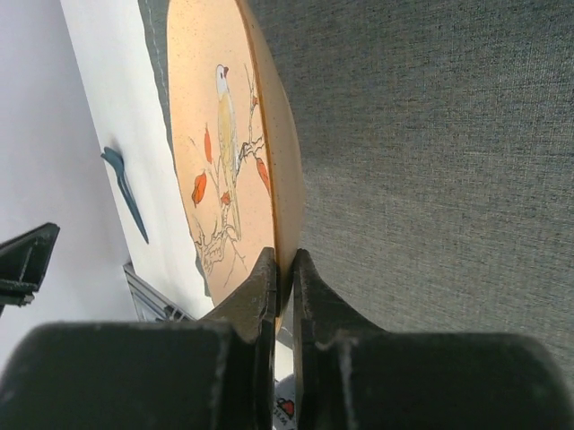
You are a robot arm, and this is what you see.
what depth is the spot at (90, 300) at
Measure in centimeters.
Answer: 78.3
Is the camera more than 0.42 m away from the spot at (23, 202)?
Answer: Yes.
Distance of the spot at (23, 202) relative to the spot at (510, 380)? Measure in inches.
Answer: 32.2
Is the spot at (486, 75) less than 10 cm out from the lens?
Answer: No.
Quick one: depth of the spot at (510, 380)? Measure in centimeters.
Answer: 3.1
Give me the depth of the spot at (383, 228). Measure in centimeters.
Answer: 26.1
